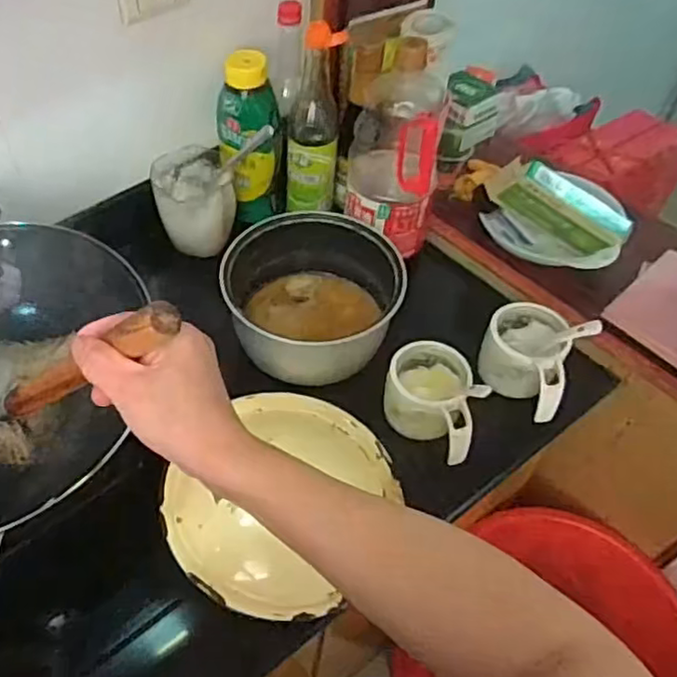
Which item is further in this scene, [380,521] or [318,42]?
[318,42]

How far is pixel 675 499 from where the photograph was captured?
0.851 metres

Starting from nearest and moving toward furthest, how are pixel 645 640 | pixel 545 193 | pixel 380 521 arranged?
pixel 380 521 < pixel 545 193 < pixel 645 640

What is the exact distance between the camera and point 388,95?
729mm

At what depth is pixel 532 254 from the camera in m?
0.884

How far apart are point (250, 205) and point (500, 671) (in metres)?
0.692

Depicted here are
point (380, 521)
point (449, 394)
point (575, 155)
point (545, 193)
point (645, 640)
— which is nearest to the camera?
point (380, 521)

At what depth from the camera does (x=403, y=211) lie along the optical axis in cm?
81.0

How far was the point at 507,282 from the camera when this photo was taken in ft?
2.966

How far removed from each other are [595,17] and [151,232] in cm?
151.0

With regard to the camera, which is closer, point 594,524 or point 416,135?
point 416,135

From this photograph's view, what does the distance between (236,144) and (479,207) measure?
32.8 cm

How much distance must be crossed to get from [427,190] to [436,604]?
21.41 inches

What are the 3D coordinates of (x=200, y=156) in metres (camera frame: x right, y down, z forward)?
(-0.188, -0.246, 0.850)

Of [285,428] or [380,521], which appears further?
[285,428]

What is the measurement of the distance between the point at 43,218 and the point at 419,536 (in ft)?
2.015

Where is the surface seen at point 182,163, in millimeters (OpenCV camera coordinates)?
(-214, -239, 850)

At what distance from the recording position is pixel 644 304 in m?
0.788

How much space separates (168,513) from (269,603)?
133mm

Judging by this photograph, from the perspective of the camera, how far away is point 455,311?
95.2cm

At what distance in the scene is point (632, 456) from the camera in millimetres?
869

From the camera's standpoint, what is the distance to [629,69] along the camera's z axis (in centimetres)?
185.5

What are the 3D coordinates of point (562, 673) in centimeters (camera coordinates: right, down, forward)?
(10.5, 16.2, 33.7)
